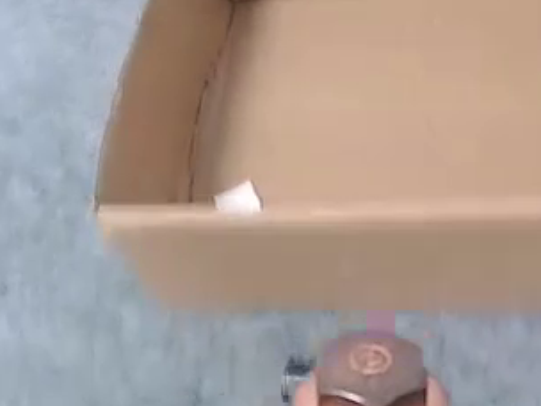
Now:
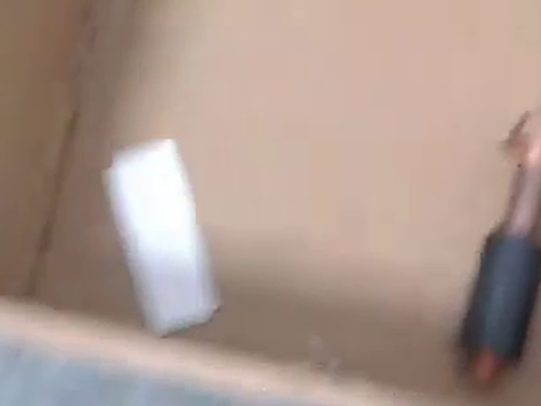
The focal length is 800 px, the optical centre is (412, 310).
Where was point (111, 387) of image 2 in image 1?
[230, 349]
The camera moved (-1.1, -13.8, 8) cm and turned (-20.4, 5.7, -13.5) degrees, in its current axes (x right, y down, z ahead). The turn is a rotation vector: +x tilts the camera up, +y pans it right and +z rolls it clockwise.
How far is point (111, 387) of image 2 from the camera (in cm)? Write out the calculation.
Match in image 1: (230, 349)
Lens distortion: small
Without the rotation = (230, 349) rotated by (20.4, -5.7, 13.5) degrees = (162, -4)
Parallax in y = -4 - 387 = -391 px
Pixels from centre = -4 - 310 = -314 px
Depth = (focal length * move down - pixels from centre * move ahead) / parallax = (800 * (-13.8) - (-314) * 8) / (-391) = (-11040 - (-2512)) / (-391) = -8528 / (-391) = 21.8 cm
